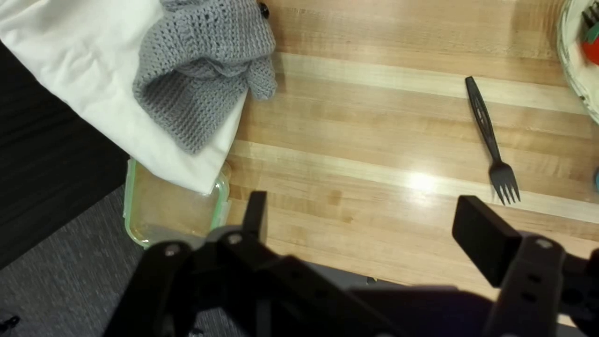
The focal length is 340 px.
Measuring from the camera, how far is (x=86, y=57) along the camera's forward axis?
34.9 centimetres

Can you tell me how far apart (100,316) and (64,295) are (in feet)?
1.12

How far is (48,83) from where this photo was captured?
37.4cm

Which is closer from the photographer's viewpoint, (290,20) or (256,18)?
(256,18)

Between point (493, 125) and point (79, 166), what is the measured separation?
0.83 meters

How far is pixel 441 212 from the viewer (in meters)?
0.48

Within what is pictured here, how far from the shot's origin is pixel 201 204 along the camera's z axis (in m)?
0.51

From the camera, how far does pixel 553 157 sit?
41.1 centimetres

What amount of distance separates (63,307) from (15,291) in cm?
50.2

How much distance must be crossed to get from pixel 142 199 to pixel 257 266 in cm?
50.2

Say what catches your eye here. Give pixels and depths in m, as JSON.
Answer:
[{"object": "green-rimmed container", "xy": [171, 201], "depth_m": 0.522}, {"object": "wooden table", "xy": [351, 130], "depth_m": 0.462}, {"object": "white cloth", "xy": [84, 70], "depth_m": 0.356}]

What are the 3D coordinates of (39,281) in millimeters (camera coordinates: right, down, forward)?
(-2134, 924, 2818)

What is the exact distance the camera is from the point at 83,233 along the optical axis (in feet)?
7.89

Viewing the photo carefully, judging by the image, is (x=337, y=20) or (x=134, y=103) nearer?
(x=134, y=103)

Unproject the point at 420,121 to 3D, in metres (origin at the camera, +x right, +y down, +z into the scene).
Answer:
(0.152, -0.059, 0.433)

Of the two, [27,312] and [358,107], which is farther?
[27,312]

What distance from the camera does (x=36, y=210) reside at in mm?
689

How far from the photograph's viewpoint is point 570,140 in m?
0.40
